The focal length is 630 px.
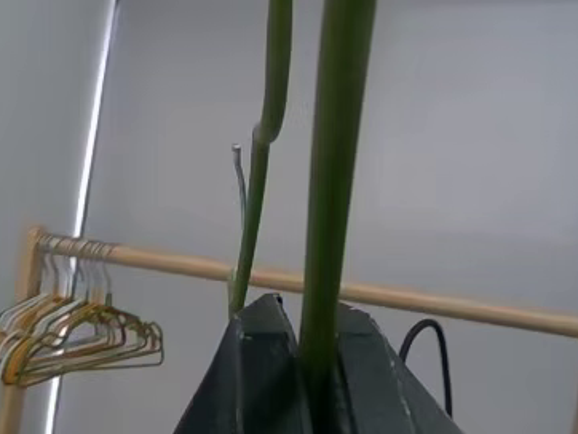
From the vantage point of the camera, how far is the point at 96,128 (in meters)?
1.356

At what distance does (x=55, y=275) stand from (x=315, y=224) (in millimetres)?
825

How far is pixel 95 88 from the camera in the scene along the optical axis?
1.424 meters

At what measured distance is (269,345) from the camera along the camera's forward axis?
2.95 inches

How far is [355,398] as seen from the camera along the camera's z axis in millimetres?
67

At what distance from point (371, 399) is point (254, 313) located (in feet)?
0.073

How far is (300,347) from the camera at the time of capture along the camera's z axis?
0.242 feet

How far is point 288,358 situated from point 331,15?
1.47 inches

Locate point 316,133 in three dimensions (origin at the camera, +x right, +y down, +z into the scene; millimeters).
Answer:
(3, -8, 65)

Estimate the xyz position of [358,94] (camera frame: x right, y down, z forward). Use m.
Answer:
(0.007, -0.012, 0.063)

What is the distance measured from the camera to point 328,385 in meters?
0.072

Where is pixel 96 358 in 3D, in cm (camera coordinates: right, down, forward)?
(-25.9, 19.0, 81.8)

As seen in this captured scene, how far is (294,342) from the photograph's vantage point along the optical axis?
7.7cm

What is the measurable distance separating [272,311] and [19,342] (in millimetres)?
732

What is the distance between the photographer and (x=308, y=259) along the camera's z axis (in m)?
0.072

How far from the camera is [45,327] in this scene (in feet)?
2.522
